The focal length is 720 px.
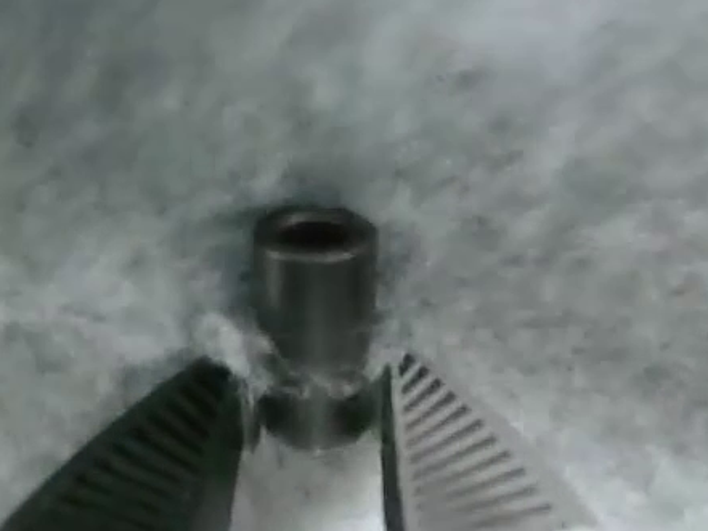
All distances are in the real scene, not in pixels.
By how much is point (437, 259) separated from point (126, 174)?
0.164 ft

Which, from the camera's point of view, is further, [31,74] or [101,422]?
[101,422]

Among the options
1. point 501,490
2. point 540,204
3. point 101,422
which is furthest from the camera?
point 101,422

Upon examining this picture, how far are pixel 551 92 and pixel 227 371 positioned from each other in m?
0.07

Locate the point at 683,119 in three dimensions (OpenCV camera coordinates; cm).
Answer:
(4.5, -2.0, 10.2)

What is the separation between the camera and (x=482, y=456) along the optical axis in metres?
0.10

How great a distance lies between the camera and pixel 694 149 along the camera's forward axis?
0.10 metres

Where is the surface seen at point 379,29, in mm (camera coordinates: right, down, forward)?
(3, -32, 96)

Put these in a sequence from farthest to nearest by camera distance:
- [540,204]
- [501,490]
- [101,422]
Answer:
1. [101,422]
2. [540,204]
3. [501,490]

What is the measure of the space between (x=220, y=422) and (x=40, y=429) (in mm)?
52

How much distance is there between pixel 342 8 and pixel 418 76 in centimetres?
1.4

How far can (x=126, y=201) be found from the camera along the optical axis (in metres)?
0.11

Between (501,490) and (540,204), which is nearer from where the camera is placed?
(501,490)

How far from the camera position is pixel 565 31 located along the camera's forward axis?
0.10 m

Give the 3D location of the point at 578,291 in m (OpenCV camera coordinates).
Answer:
(0.035, 0.004, 0.117)

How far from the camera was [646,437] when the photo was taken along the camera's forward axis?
0.431ft

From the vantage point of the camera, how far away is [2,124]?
10.4 cm

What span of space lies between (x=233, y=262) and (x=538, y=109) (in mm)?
52

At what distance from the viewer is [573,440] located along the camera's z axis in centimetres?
13.2

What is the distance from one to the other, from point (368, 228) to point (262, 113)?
0.02 metres

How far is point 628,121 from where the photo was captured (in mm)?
102

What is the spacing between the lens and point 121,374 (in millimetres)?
129

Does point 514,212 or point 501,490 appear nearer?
point 501,490
